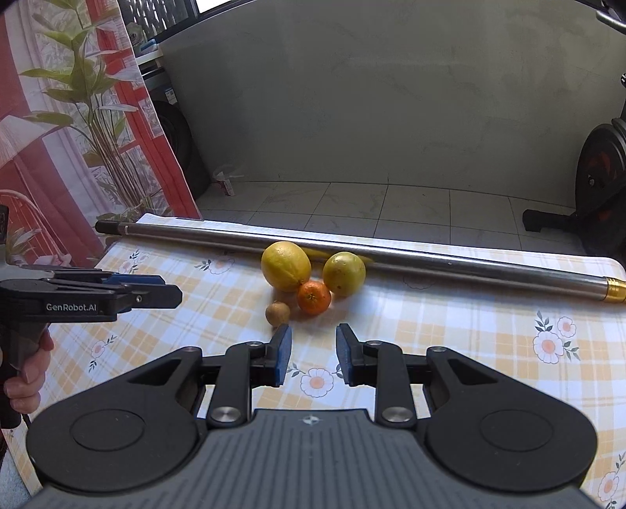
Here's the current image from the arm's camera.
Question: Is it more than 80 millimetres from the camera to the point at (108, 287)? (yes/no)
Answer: Yes.

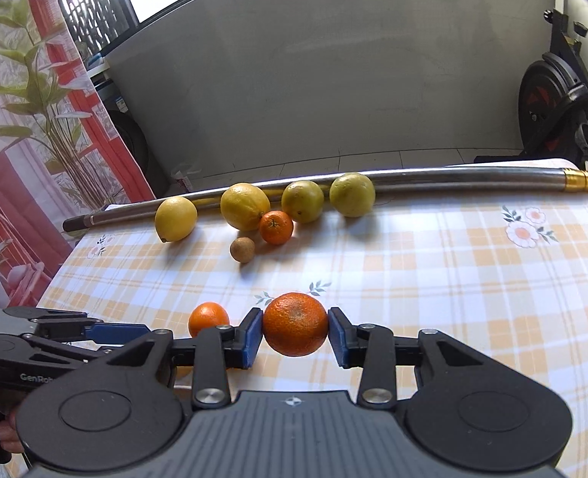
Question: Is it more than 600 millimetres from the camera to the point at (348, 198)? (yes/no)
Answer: No.

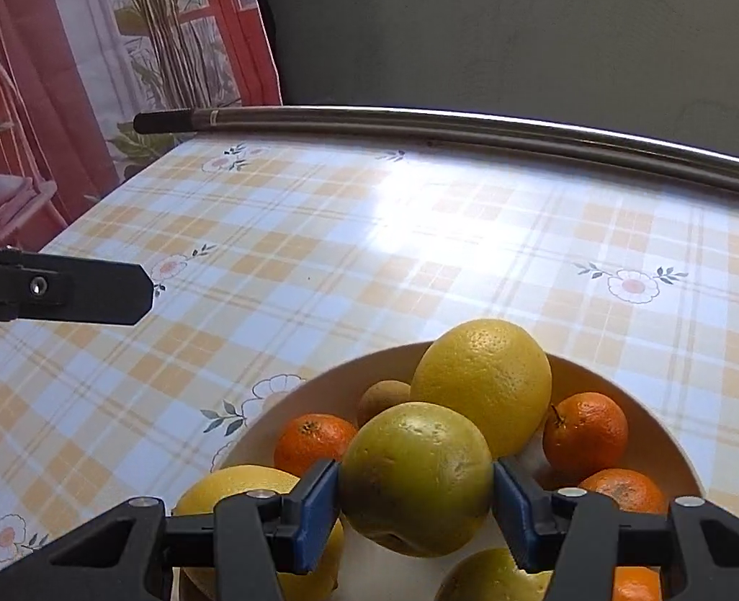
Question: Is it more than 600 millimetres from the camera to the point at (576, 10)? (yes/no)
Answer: Yes.

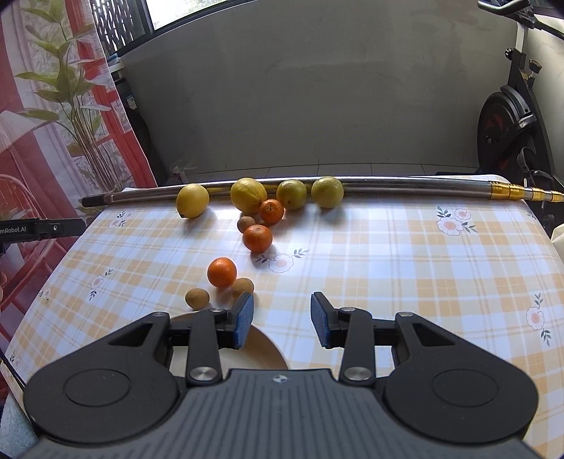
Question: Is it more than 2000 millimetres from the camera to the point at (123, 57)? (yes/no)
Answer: No.

